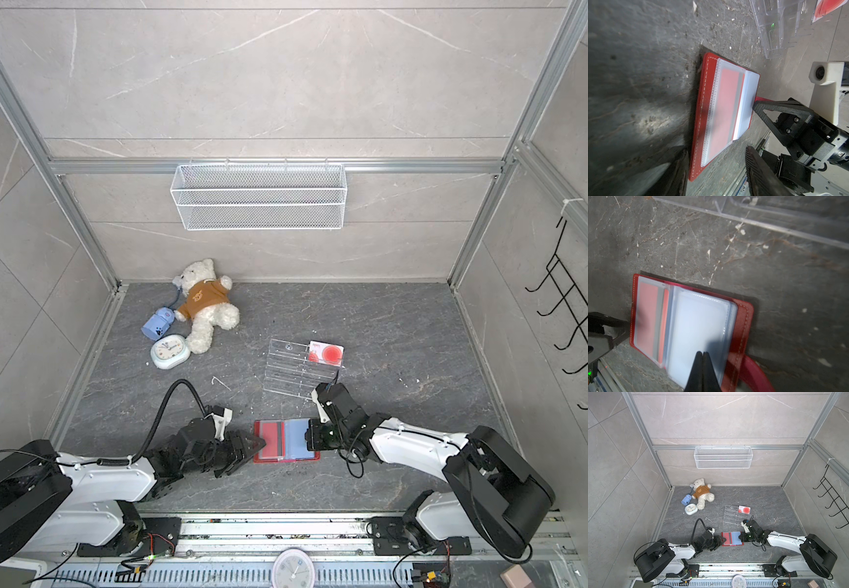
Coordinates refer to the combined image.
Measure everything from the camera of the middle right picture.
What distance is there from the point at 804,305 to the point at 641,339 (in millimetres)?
180

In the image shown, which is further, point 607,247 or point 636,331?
point 607,247

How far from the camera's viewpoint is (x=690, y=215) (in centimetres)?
10.9

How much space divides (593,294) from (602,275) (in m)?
0.074

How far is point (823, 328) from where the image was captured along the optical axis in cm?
7.8

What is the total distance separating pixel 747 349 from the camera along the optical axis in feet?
0.314

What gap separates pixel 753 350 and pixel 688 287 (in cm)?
8.0

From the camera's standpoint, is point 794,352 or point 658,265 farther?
point 658,265

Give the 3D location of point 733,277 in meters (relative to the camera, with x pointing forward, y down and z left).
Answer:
(0.097, -0.013, -0.012)

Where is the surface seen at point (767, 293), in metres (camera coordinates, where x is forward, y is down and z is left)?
(0.088, 0.000, -0.036)

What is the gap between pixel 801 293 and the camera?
0.081 meters

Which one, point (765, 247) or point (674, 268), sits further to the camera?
point (674, 268)

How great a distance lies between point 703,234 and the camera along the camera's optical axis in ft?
0.344

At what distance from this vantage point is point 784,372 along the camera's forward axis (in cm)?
8.7

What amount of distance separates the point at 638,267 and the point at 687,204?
0.349 feet

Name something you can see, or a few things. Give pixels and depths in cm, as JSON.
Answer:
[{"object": "pale sleeves", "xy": [698, 324], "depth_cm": 10.1}]

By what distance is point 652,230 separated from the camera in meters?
0.131

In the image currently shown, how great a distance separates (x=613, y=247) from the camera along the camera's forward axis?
171 mm
